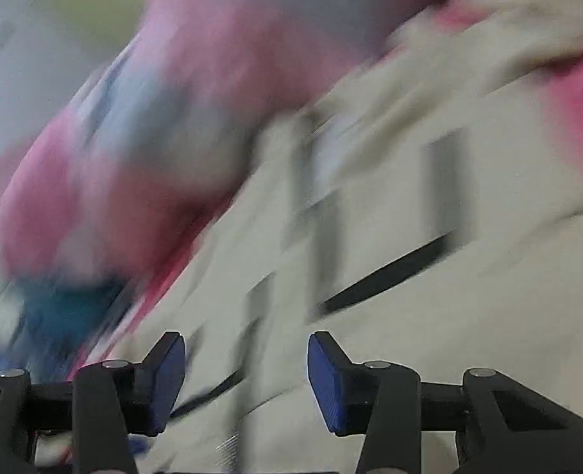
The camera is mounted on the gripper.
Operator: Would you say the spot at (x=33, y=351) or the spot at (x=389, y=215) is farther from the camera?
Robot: The spot at (x=33, y=351).
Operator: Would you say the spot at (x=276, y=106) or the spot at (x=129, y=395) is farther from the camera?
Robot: The spot at (x=276, y=106).
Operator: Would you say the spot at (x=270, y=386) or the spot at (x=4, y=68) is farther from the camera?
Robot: The spot at (x=4, y=68).
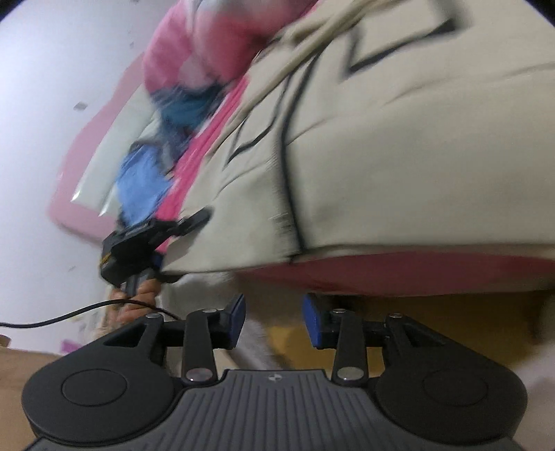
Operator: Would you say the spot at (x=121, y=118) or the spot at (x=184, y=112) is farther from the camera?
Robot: The spot at (x=121, y=118).
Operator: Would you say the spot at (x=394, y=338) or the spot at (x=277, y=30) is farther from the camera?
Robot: The spot at (x=277, y=30).
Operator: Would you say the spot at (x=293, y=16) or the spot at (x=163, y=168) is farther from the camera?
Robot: The spot at (x=163, y=168).
